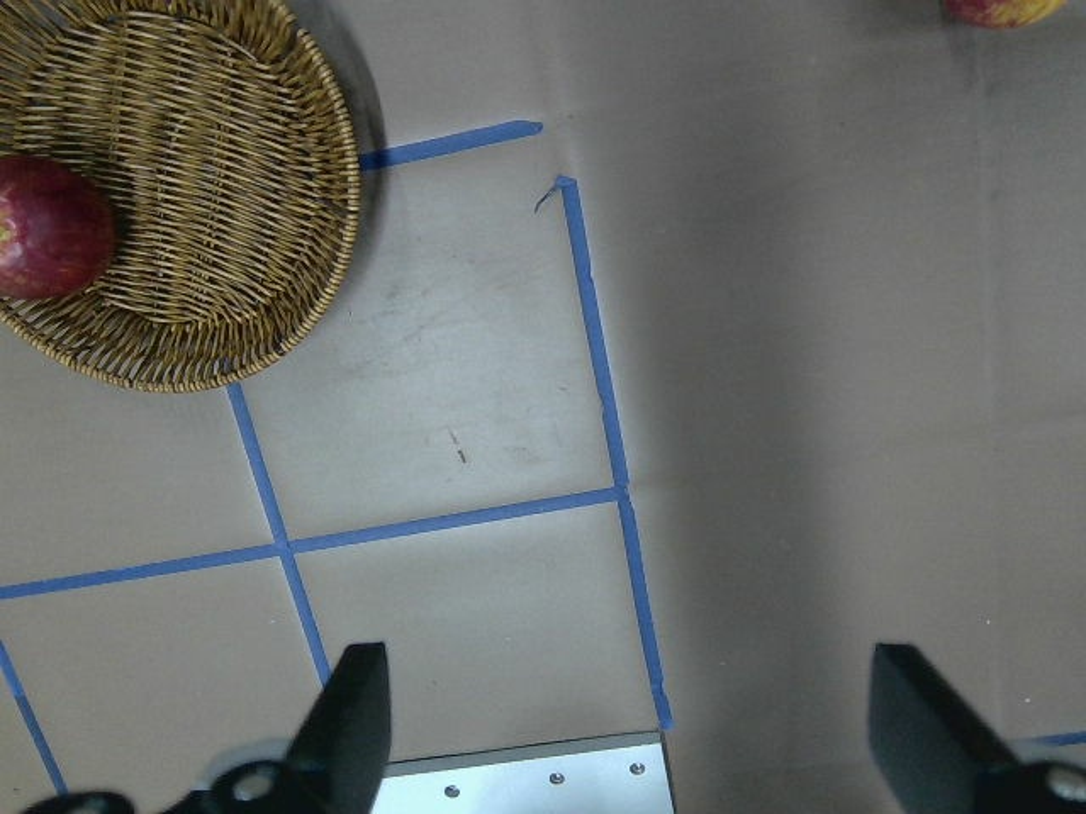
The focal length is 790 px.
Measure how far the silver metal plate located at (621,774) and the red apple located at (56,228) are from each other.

~20.0 inches

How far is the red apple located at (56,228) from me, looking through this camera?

~16.5 inches

